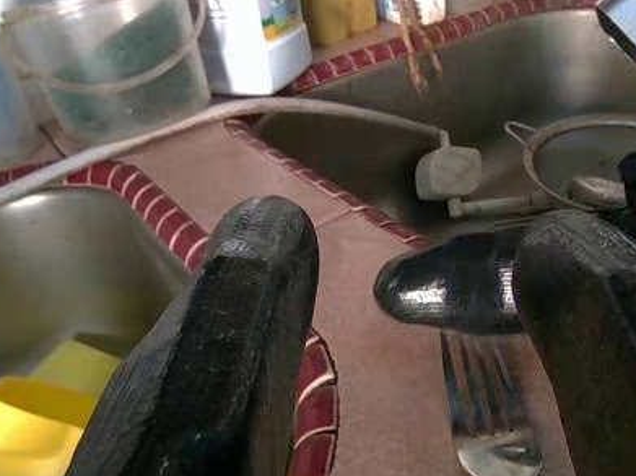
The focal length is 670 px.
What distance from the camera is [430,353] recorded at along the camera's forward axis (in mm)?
236

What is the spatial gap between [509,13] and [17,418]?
0.52 metres

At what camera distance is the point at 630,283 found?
0.242 ft

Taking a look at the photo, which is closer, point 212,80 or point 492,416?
point 492,416

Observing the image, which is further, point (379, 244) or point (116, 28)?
point (116, 28)

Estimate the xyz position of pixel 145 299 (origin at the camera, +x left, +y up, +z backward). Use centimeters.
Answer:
(10.9, -3.8, -43.1)

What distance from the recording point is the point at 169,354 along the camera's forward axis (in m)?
0.07

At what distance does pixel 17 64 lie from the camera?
0.40 metres

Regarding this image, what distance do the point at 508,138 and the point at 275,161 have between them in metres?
0.30

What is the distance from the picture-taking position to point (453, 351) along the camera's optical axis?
0.23 m

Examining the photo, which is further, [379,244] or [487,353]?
[379,244]

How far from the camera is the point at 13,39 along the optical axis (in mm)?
393

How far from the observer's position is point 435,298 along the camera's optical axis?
182mm

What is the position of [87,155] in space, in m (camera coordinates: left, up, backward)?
(0.143, 0.052, -0.417)

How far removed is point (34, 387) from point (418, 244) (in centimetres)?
20.5

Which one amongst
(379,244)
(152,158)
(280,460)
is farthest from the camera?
(152,158)

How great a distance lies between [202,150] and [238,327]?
0.36 meters

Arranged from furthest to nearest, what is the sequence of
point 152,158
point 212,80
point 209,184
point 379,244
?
1. point 212,80
2. point 152,158
3. point 209,184
4. point 379,244

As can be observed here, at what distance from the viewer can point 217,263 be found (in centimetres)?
8.1

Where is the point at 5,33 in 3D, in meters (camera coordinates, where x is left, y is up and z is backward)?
(0.187, 0.124, -0.398)

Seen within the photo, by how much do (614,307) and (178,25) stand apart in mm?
387

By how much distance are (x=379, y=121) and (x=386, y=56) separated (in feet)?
0.19

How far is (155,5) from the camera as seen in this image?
0.40m
